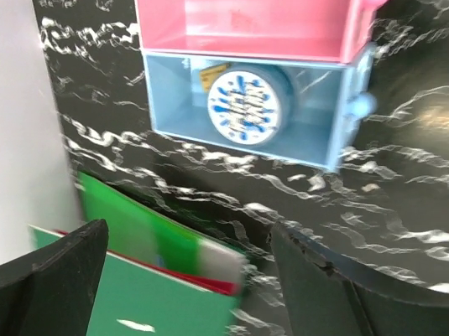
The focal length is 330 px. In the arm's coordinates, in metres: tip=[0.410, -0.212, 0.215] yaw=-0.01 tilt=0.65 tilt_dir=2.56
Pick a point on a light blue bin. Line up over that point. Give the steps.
Light blue bin: at (331, 98)
Going straight down, the gripper lands at: (310, 111)
Gap right in the picture ≈ 0.015 m
Gap up in the picture ≈ 0.014 m
Picture right, in the arm's axes = (cos(yaw), sin(yaw)) = (cos(-0.01), sin(-0.01)) = (1.000, -0.010)
Picture up, in the arm's axes = (-sin(yaw), cos(yaw)) = (0.010, 1.000)
Move = gap right · picture right + gap up · picture up = 0.015 · (1.000, -0.010) + 0.014 · (0.010, 1.000) = (0.015, 0.014) m
Goal = tip + move = (0.410, -0.212) + (0.015, 0.014) = (0.425, -0.198) m
Distance to move = √(0.015² + 0.014²) = 0.021 m
Lined up before the move (within 0.02 m)? 0.021 ≥ 0.02, so no
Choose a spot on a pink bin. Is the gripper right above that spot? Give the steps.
Pink bin: at (315, 20)
Going straight down, the gripper lands at: (310, 111)
Gap right in the picture ≈ -0.010 m
Gap up in the picture ≈ 0.074 m
Picture right, in the arm's axes = (cos(yaw), sin(yaw)) = (cos(-0.01), sin(-0.01)) = (1.000, -0.010)
Picture up, in the arm's axes = (-sin(yaw), cos(yaw)) = (0.010, 1.000)
Move = gap right · picture right + gap up · picture up = -0.010 · (1.000, -0.010) + 0.074 · (0.010, 1.000) = (-0.009, 0.074) m
Goal = tip + move = (0.410, -0.212) + (-0.009, 0.074) = (0.401, -0.138) m
Distance to move = √((-0.009)² + 0.074²) = 0.075 m
Lined up (within 0.02 m)? 0.075 ≥ 0.02, so no
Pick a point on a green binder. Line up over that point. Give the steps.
Green binder: at (157, 327)
Going straight down, the gripper lands at: (310, 111)
Gap right in the picture ≈ -0.124 m
Gap up in the picture ≈ -0.301 m
Picture right, in the arm's axes = (cos(yaw), sin(yaw)) = (cos(-0.01), sin(-0.01)) = (1.000, -0.010)
Picture up, in the arm's axes = (-sin(yaw), cos(yaw)) = (0.010, 1.000)
Move = gap right · picture right + gap up · picture up = -0.124 · (1.000, -0.010) + (-0.301) · (0.010, 1.000) = (-0.127, -0.300) m
Goal = tip + move = (0.410, -0.212) + (-0.127, -0.300) = (0.283, -0.512) m
Distance to move = √((-0.127)² + (-0.300)²) = 0.326 m
Lined up before the move (within 0.02 m)? 0.326 ≥ 0.02, so no
